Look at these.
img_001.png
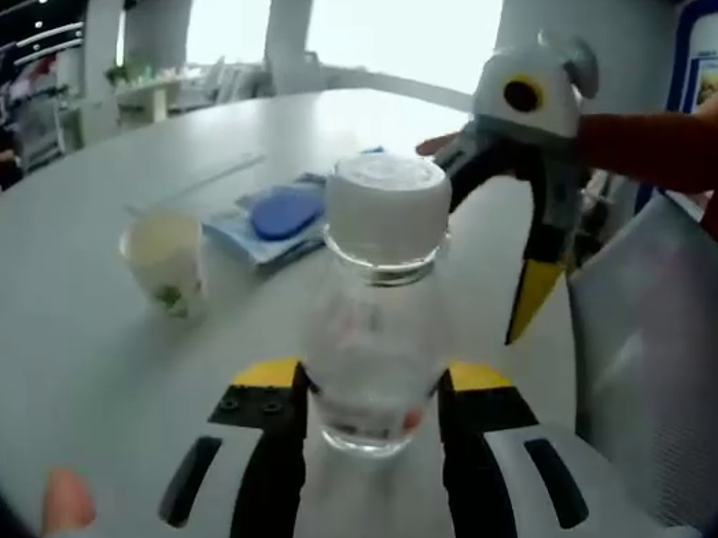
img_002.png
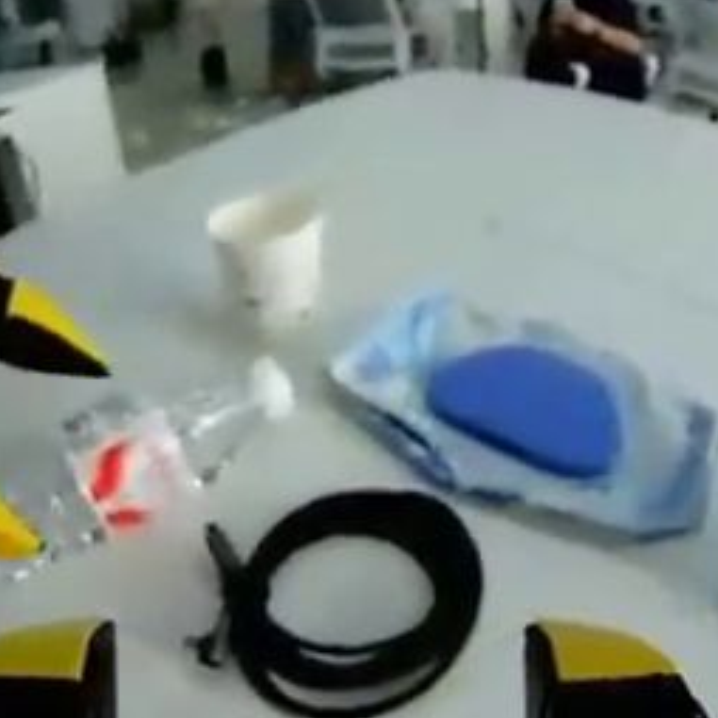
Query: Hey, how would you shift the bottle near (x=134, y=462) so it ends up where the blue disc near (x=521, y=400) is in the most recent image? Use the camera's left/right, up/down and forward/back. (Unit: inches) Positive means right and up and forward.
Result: [7.4, 1.0, 1.9]
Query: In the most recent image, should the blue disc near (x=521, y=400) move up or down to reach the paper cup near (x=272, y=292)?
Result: up
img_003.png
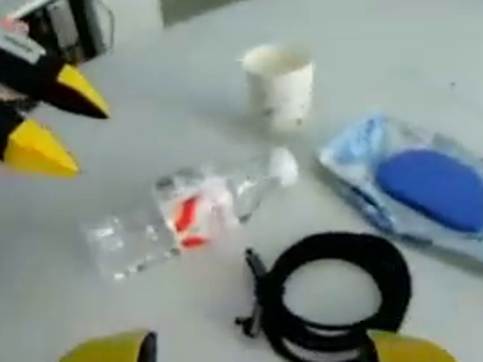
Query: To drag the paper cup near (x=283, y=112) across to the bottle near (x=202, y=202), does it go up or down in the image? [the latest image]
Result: down
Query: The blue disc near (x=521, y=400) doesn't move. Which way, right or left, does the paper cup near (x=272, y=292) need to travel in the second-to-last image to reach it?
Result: right
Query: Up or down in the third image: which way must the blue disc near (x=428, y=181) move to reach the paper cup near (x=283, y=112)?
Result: up
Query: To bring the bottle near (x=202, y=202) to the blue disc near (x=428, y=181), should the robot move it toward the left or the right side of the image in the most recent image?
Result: right
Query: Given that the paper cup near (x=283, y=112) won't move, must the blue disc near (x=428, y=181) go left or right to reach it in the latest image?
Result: left
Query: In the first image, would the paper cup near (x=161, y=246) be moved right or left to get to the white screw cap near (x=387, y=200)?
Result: right
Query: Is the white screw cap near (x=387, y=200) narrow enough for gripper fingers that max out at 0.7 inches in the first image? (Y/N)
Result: N.
